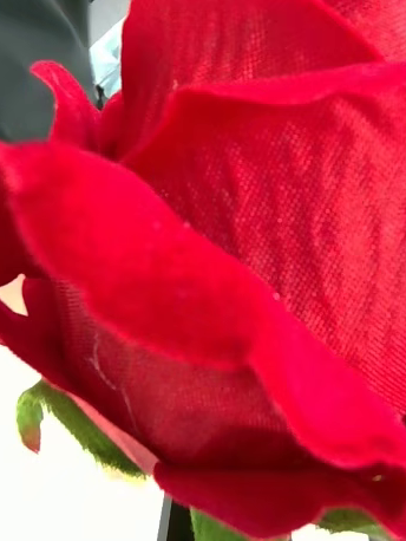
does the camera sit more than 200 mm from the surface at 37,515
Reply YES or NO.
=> YES.
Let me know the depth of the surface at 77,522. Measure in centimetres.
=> 44.6 cm.
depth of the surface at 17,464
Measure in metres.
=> About 0.426 m from the camera.
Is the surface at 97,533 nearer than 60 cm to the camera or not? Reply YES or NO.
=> YES.
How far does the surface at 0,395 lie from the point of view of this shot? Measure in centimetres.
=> 44.4 cm, roughly.
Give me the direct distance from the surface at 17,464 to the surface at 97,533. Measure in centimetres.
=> ~10.5 cm
